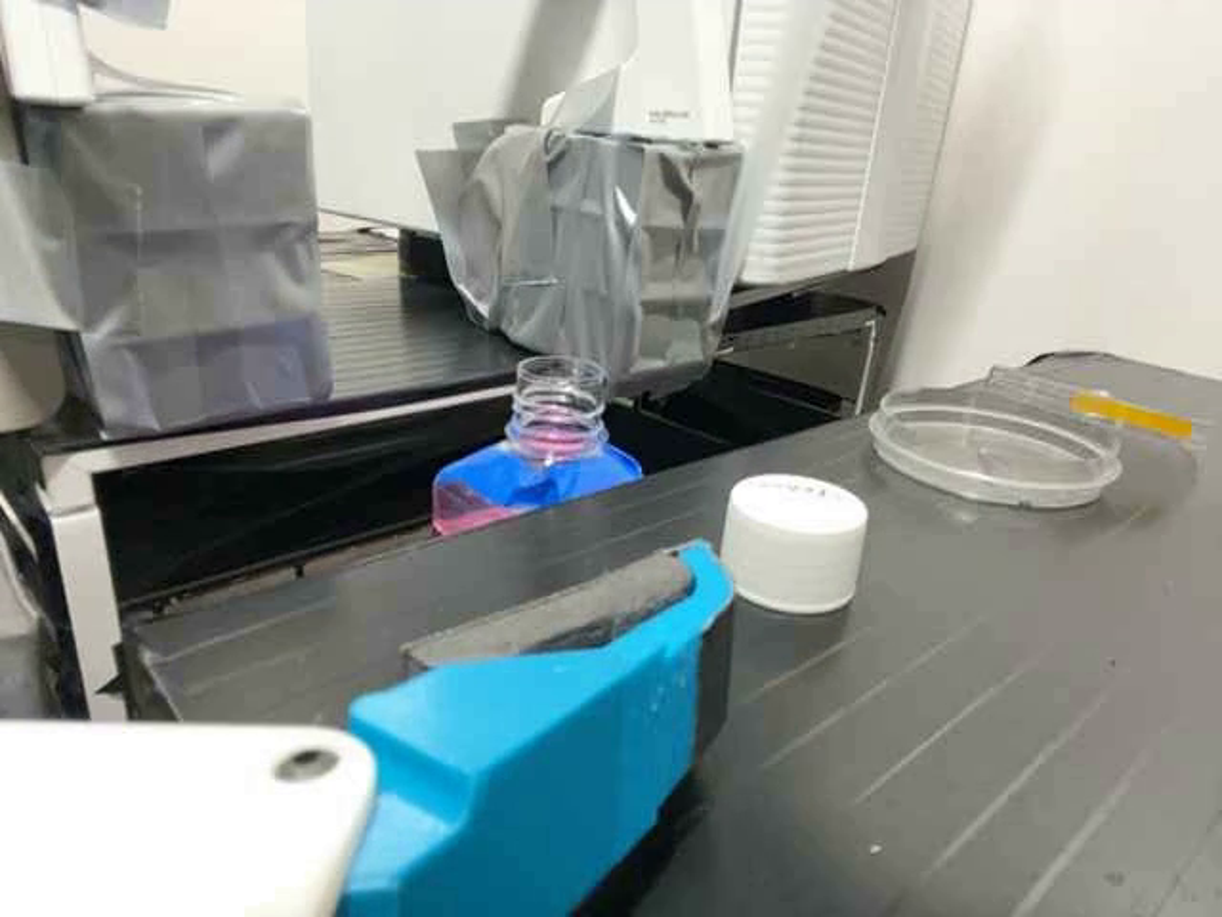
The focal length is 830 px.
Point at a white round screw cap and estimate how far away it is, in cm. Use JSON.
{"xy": [793, 539], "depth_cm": 22.4}
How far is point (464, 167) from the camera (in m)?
0.505
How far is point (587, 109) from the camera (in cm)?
44.4
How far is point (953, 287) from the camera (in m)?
0.725
